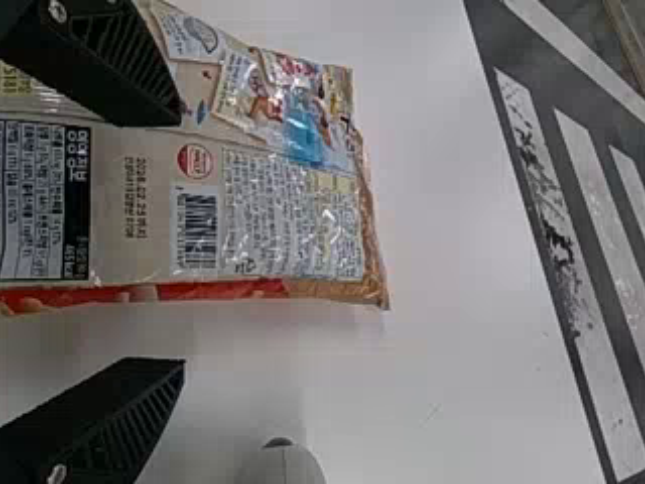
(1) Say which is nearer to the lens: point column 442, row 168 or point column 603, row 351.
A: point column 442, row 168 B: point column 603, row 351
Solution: A
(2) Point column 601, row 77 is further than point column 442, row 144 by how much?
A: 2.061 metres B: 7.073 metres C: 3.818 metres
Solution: C
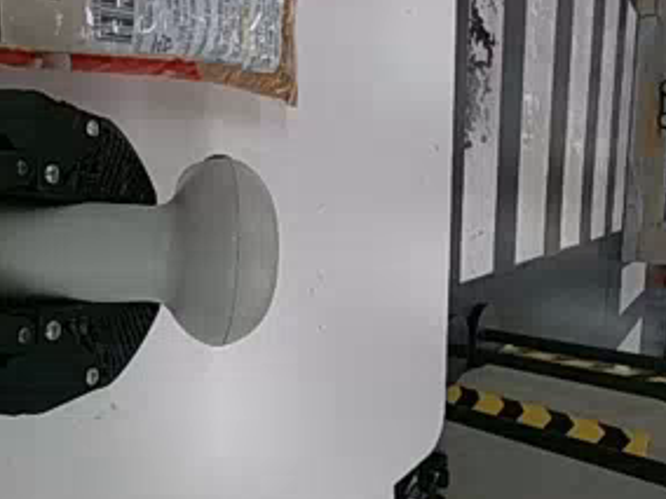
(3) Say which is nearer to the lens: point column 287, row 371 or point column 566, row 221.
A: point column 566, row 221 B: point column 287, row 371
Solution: B
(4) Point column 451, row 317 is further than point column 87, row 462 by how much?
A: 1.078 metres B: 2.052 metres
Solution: B
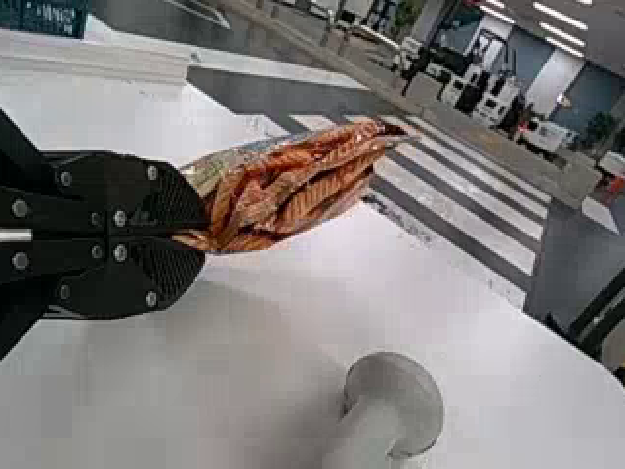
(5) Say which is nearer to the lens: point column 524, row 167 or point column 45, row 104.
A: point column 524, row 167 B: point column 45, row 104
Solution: B
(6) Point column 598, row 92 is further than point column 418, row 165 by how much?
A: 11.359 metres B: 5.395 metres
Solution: B
